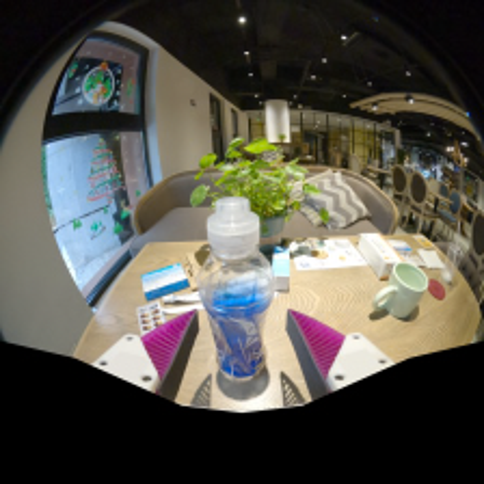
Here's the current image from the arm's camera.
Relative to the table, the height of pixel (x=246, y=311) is 159 millimeters.
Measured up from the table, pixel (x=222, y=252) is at 204 millimeters.
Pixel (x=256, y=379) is 0 millimeters above the table.
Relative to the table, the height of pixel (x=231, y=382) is 0 millimeters.
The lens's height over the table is 279 millimeters.
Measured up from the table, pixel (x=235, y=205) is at 235 millimeters.
